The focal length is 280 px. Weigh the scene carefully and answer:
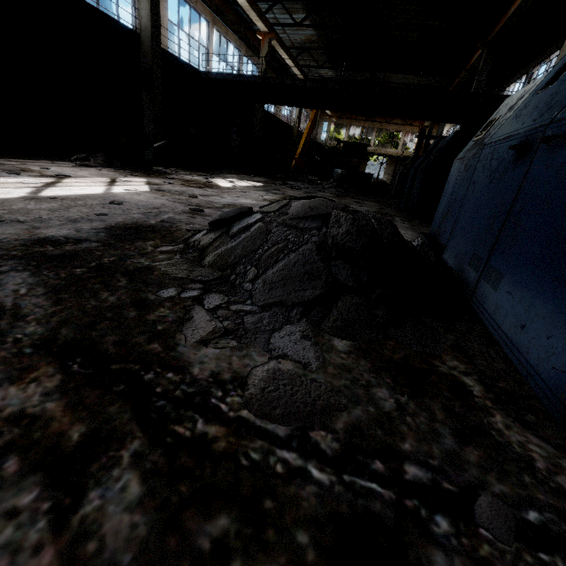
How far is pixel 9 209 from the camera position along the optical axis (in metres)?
2.33

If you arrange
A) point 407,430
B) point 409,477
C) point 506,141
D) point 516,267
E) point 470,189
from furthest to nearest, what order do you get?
1. point 470,189
2. point 506,141
3. point 516,267
4. point 407,430
5. point 409,477

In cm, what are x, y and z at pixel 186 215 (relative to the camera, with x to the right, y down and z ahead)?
(-105, -74, 308)

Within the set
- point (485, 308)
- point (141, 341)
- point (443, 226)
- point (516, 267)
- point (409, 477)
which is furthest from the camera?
point (443, 226)

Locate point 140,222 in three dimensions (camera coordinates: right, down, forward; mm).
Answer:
(-1278, -542, 2533)

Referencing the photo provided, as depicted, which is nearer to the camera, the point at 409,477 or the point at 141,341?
the point at 409,477

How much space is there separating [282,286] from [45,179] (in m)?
4.26

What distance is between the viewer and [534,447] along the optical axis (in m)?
0.84

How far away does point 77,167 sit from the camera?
573cm

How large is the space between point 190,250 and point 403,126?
48.5 metres

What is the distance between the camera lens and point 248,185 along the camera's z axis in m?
7.71

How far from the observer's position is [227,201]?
447 centimetres

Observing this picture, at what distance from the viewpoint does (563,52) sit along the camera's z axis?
22.8 feet

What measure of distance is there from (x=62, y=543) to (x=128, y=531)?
0.10 metres

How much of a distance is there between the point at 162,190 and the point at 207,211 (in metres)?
1.59

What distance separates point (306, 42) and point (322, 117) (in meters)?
23.2

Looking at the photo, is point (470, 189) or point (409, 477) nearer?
point (409, 477)

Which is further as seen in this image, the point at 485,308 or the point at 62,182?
the point at 62,182

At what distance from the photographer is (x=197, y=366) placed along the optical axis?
3.11 feet

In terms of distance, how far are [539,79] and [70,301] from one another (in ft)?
13.5

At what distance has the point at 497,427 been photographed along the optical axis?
2.92 ft

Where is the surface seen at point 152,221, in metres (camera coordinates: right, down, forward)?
(-1.21, -0.57, 2.62)

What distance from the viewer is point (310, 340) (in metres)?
1.18
